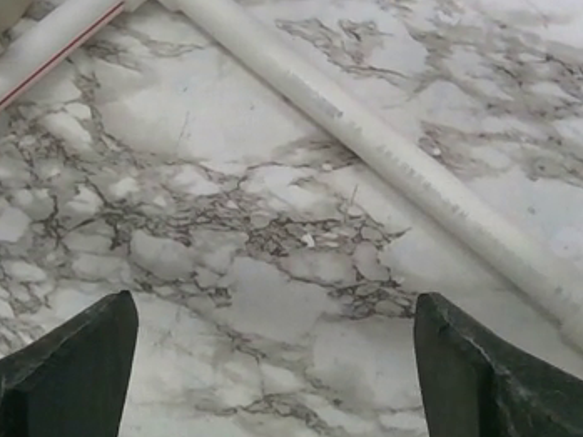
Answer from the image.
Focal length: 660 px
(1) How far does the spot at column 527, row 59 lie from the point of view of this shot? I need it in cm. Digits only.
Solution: 41.8
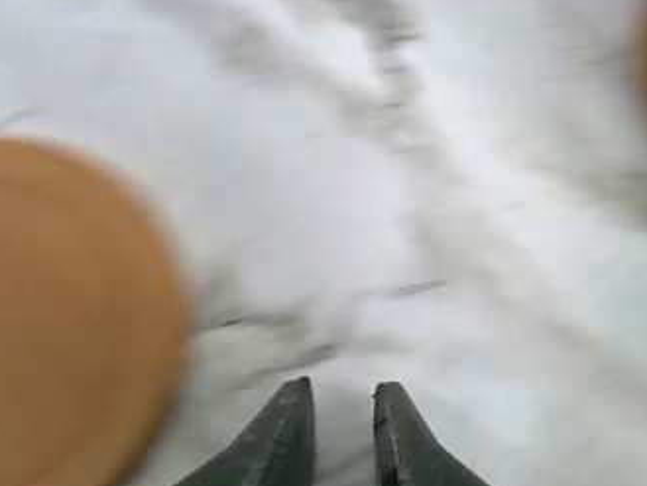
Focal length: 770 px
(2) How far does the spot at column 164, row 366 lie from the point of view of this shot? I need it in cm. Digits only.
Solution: 15.6
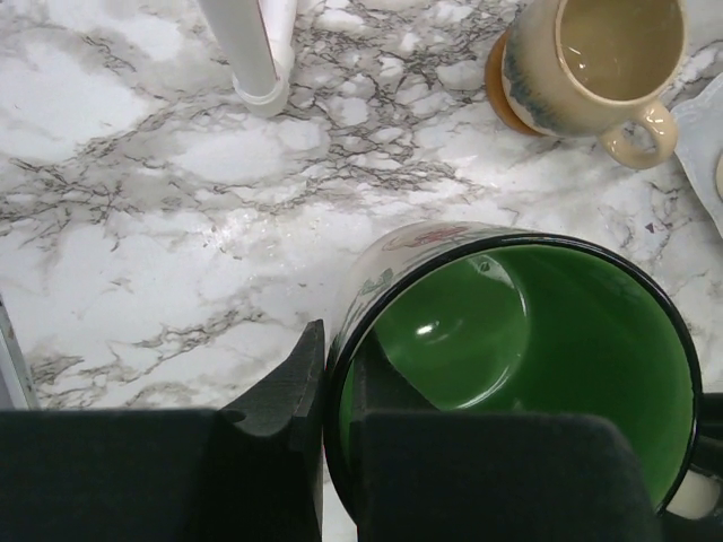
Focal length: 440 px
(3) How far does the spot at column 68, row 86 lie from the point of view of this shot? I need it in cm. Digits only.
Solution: 32.0
